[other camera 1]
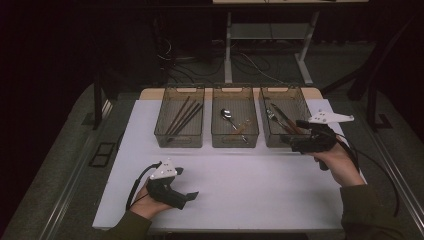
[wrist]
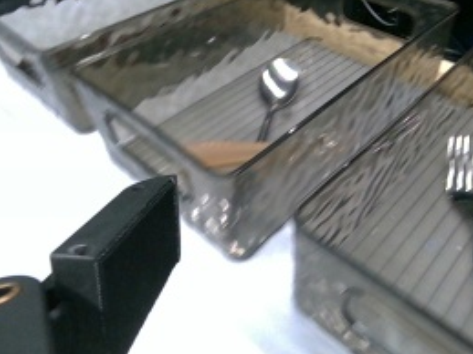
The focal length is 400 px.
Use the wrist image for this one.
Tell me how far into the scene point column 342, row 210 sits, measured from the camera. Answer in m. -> around 0.211 metres
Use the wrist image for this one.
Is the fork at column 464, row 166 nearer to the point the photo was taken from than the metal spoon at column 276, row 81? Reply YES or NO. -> YES
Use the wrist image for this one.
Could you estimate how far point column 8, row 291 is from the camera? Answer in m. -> around 0.064 metres
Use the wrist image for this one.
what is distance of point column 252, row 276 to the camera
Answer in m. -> around 0.235 metres
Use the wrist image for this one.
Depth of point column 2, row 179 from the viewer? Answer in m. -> around 0.317 metres
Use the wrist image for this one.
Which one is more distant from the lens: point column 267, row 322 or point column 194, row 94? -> point column 194, row 94
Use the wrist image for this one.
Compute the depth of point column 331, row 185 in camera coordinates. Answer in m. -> around 0.180 metres
